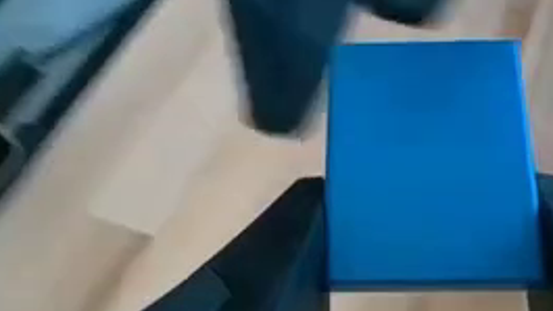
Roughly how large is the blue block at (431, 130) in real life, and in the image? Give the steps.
True size ≈ 3.7 cm
Edges: (430, 42), (435, 286)
Size in the image = √((435 − 430)² + (286 − 42)²) = 244 px
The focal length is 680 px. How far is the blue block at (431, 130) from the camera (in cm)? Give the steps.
Depth = focal length × true size / size in the image = 680 × 3.7 / 244 = 10.3 cm
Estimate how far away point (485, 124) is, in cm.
10.2
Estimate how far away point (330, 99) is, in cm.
10.5
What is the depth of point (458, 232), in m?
0.10
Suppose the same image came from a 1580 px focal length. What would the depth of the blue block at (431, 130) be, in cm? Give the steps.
Depth = focal length × true size / size in the image = 1580 × 3.7 / 244 = 24.0 cm
